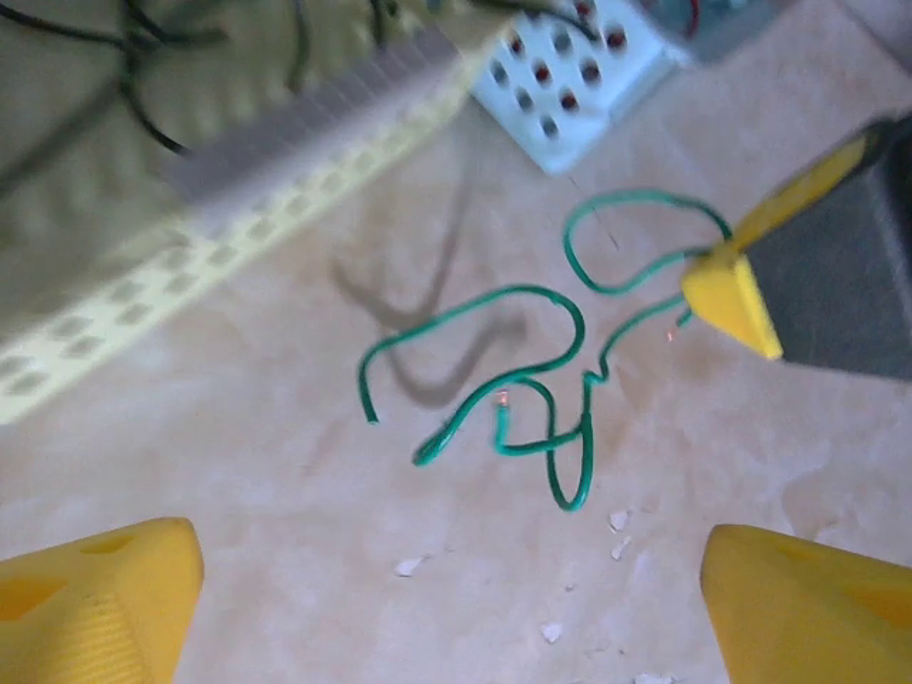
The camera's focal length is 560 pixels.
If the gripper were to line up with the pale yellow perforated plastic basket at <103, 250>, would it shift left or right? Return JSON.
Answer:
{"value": "left"}
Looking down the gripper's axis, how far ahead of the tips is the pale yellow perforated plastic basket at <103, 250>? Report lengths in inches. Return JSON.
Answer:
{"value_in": 0.9}
